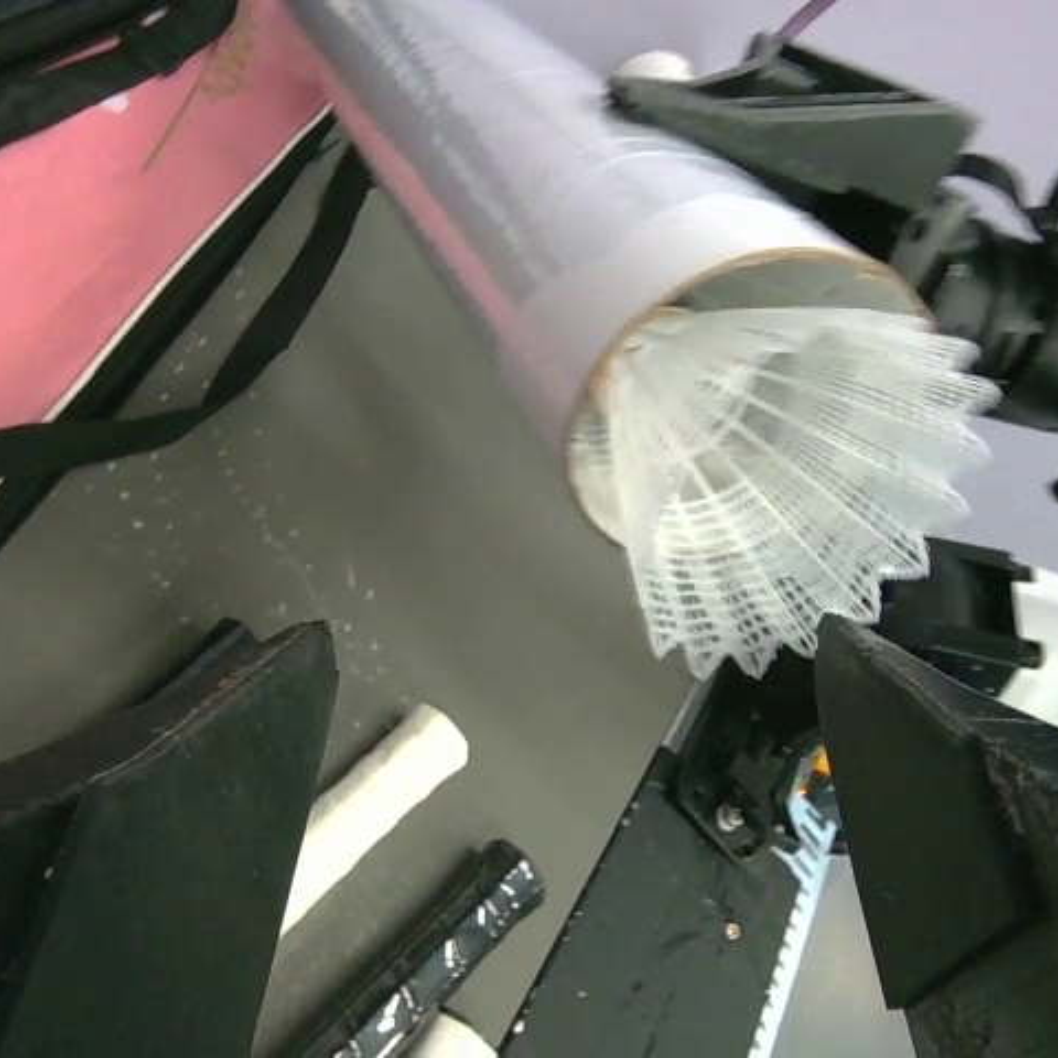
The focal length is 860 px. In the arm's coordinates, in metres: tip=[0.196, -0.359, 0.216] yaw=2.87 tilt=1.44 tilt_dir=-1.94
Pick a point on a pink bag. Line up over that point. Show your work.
Pink bag: at (36, 243)
Where the gripper would land: (202, 829)
Offset right in the picture ≈ -0.109 m
Offset up in the picture ≈ 0.189 m
Picture right, in the arm's axes = (cos(yaw), sin(yaw)) = (cos(2.87), sin(2.87)) = (-0.963, 0.268)
Picture up, in the arm's axes = (-sin(yaw), cos(yaw)) = (-0.268, -0.963)
Move = offset right × picture right + offset up × picture up = -0.109 × (-0.963, 0.268) + 0.189 × (-0.268, -0.963) = (0.054, -0.211) m
New position = tip + move = (0.196, -0.359) + (0.054, -0.211) = (0.250, -0.570) m
Length of the move = √(0.054² + (-0.211)²) = 0.218 m
Lined up before moving (within 0.02 m)? 0.218 ≥ 0.02, so no
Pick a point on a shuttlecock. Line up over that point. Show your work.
Shuttlecock: at (799, 514)
Where the gripper would land: (202, 829)
Offset right in the picture ≈ 0.021 m
Offset up in the picture ≈ 0.016 m
Picture right, in the arm's axes = (cos(yaw), sin(yaw)) = (cos(2.87), sin(2.87)) = (-0.963, 0.268)
Picture up, in the arm's axes = (-sin(yaw), cos(yaw)) = (-0.268, -0.963)
Move = offset right × picture right + offset up × picture up = 0.021 × (-0.963, 0.268) + 0.016 × (-0.268, -0.963) = (-0.025, -0.010) m
New position = tip + move = (0.196, -0.359) + (-0.025, -0.010) = (0.171, -0.369) m
Length of the move = √((-0.025)² + (-0.010)²) = 0.027 m
Lined up before moving (within 0.02 m)? 0.027 ≥ 0.02, so no
